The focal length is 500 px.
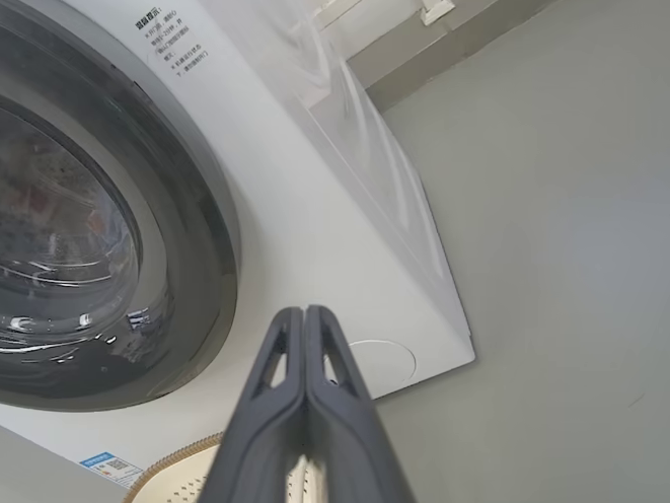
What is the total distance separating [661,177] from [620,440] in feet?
1.033

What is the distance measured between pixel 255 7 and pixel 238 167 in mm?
143

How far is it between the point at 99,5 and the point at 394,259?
11.79 inches

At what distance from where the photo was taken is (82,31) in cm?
29.2

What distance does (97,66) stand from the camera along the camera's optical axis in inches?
11.20

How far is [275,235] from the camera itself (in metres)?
0.422

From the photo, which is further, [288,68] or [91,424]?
[91,424]

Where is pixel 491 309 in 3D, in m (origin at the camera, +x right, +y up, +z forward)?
(0.182, -0.069, 0.597)

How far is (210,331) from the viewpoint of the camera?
0.425 metres

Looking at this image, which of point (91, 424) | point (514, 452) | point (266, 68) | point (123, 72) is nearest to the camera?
point (123, 72)

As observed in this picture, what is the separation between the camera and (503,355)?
54.7cm

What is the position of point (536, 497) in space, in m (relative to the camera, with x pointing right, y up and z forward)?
(0.171, -0.209, 0.437)

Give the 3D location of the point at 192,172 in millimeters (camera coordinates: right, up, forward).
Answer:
(-98, 54, 331)

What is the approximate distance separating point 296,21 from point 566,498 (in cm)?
51.8

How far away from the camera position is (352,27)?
107.8cm

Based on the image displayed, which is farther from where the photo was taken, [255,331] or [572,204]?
[572,204]

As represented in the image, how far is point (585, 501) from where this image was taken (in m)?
0.414

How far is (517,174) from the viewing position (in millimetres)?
734

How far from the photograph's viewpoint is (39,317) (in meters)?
0.499

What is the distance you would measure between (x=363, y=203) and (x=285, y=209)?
0.067 m

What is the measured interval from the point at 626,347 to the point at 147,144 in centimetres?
45.3

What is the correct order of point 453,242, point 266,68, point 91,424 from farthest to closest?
point 453,242
point 91,424
point 266,68

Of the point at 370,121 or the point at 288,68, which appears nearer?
the point at 288,68
